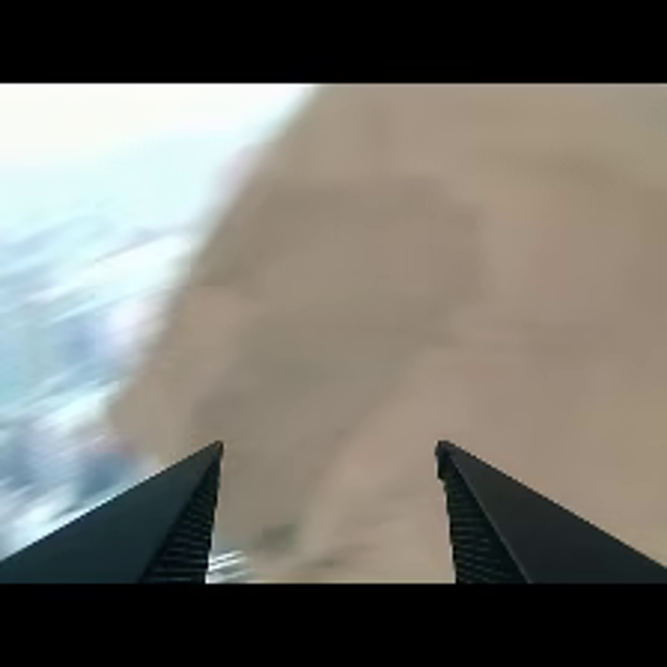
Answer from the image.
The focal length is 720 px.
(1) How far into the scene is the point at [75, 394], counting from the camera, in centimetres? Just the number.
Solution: 40.3
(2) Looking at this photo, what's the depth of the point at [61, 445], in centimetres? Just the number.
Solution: 39.8
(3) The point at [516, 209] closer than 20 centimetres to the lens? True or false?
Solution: false
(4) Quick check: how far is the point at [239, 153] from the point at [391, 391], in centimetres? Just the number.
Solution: 16.7
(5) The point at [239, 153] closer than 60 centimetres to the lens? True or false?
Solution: true
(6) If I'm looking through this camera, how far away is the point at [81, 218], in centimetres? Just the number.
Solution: 42.4
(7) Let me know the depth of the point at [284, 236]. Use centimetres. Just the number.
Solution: 40.5
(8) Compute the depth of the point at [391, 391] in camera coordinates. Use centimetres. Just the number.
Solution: 37.9
